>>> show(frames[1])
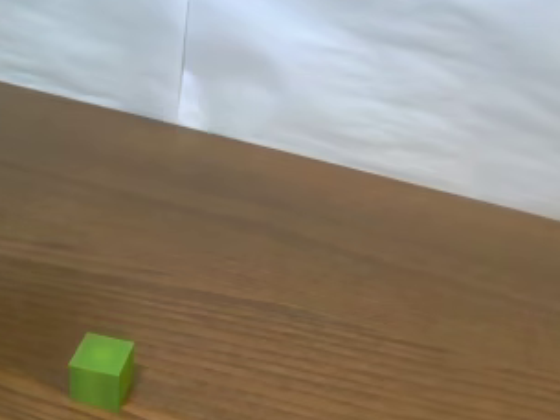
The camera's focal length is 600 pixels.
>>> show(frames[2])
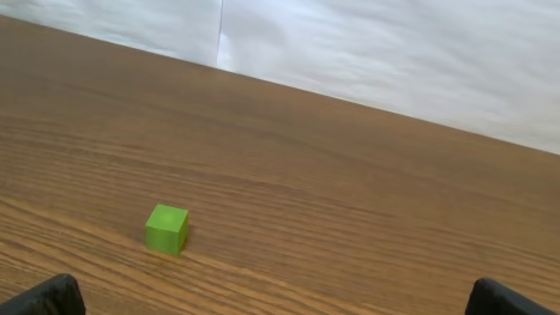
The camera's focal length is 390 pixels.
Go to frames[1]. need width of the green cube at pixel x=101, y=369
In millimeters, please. 33
